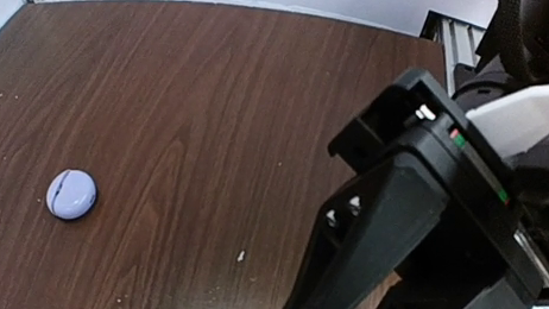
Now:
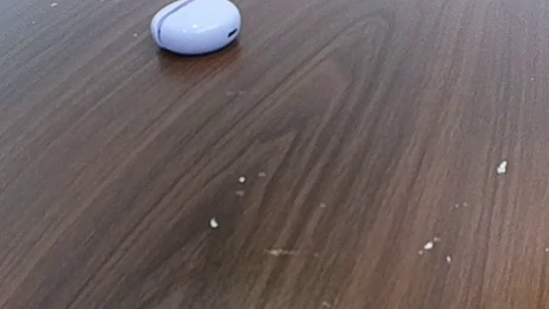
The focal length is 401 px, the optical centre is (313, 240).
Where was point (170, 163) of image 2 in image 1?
[87, 298]
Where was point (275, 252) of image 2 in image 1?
out of view
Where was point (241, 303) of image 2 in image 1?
out of view
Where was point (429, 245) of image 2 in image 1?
out of view
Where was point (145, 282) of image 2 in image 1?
out of view
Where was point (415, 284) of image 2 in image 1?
out of view
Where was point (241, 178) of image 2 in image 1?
[118, 300]
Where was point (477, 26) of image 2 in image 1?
[249, 117]
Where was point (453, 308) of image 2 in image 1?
out of view
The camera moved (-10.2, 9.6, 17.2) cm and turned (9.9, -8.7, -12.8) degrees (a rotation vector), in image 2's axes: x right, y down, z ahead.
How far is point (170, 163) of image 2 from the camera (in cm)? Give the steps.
Same point in image 1: (87, 298)
Lens distortion: too large to triangulate
Estimated depth ≈ 15.1 cm
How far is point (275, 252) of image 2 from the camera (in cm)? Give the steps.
Same point in image 1: out of view, so can't triangulate
Estimated depth ≈ 13.1 cm
